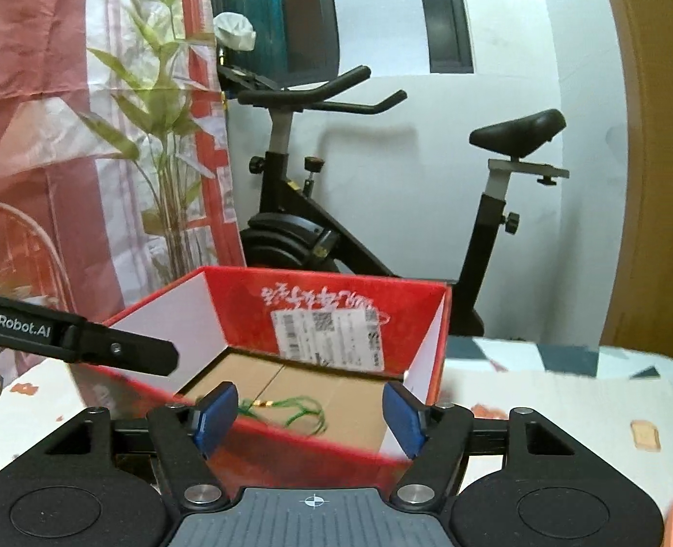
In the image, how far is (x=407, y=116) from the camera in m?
1.038

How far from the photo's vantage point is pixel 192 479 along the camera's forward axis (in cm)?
6.0

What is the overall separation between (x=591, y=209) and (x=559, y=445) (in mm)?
820

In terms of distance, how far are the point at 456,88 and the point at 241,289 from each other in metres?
0.922

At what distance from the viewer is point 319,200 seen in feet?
4.046

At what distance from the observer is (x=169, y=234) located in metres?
0.716

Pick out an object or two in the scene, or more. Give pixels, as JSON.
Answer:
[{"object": "green cord", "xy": [302, 407]}]

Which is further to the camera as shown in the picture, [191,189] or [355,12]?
[355,12]

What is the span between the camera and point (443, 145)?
102.7cm

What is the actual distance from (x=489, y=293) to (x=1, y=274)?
1.274m

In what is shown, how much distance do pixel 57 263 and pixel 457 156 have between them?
1052mm

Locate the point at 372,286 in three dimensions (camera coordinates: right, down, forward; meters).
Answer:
(0.036, 0.013, 0.362)

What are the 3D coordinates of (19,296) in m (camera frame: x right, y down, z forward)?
(-0.490, 0.025, 0.400)

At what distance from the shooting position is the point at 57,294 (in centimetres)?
47.5

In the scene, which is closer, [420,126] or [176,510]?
[176,510]

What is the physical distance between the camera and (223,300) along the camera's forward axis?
43.7cm

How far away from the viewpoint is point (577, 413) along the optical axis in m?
0.306

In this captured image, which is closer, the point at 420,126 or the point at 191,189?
the point at 191,189
